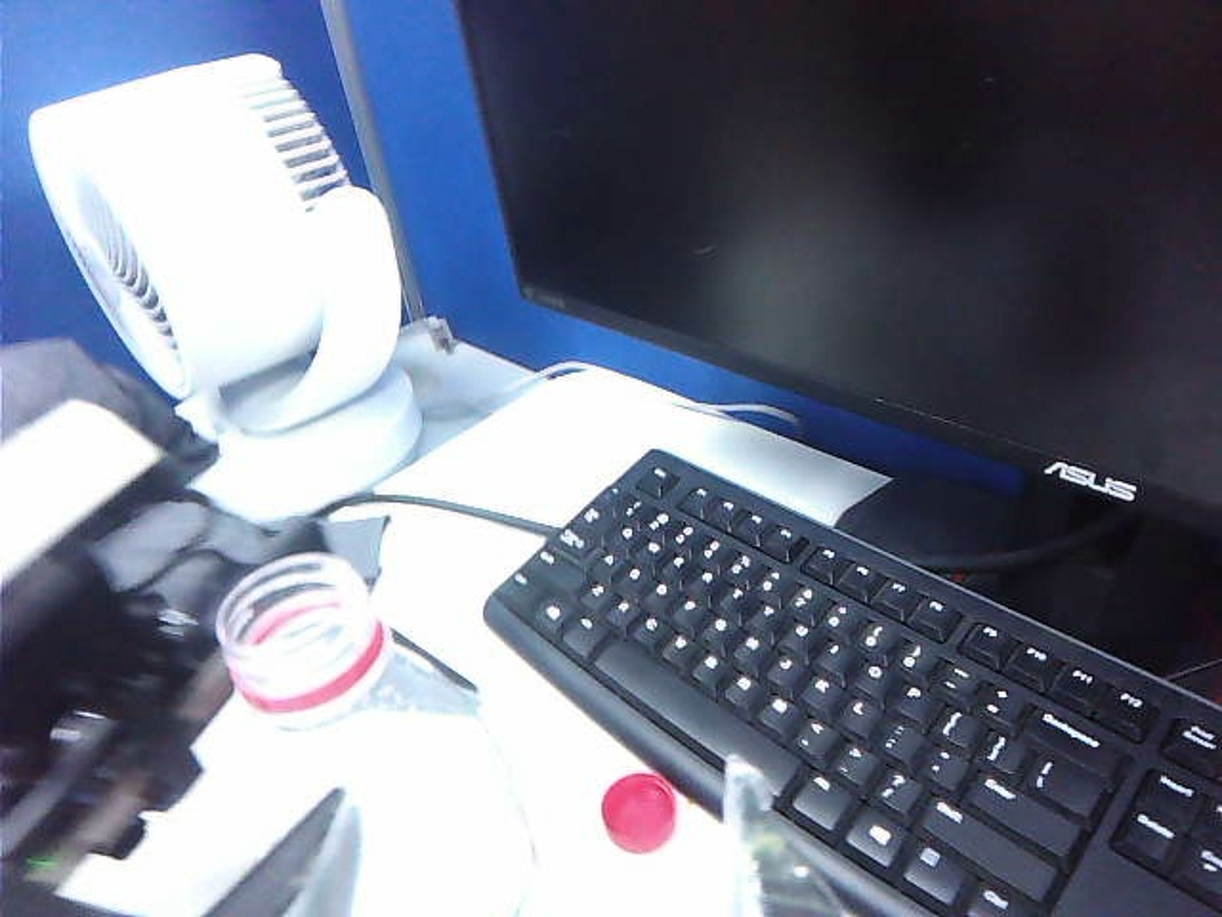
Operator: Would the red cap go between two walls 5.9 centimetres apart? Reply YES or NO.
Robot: YES.
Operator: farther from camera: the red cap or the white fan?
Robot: white fan
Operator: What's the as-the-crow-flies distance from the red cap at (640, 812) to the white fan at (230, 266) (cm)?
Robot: 39.7
